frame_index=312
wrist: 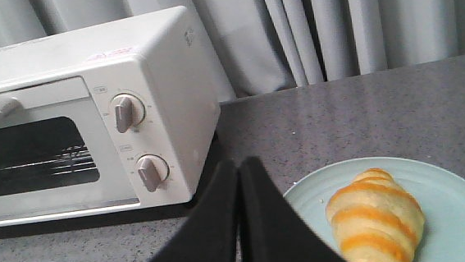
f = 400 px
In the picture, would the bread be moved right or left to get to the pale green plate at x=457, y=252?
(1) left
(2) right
2

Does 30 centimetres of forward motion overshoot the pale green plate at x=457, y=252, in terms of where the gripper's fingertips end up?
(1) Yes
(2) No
1

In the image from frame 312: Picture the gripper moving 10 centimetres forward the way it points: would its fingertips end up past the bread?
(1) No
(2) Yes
1

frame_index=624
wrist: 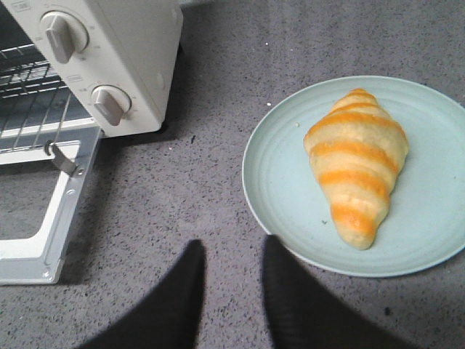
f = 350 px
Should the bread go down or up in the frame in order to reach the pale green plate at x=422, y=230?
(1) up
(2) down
2

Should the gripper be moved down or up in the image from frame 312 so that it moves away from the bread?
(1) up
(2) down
1

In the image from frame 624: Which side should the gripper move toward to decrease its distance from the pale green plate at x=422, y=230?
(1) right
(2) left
1

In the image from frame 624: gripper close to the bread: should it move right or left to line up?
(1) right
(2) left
1

